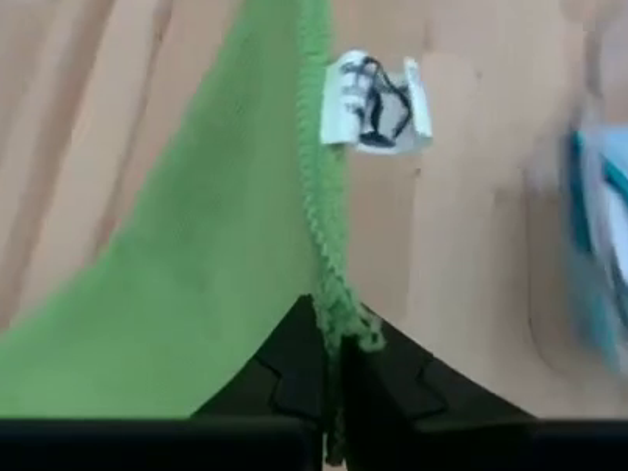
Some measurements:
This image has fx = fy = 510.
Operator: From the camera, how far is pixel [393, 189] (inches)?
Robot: 12.3in.
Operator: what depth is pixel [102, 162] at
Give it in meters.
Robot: 0.315m.
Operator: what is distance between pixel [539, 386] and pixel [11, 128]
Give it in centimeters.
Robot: 36.0cm.
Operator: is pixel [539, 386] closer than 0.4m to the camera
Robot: Yes.
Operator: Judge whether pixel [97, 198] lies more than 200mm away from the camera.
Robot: Yes.
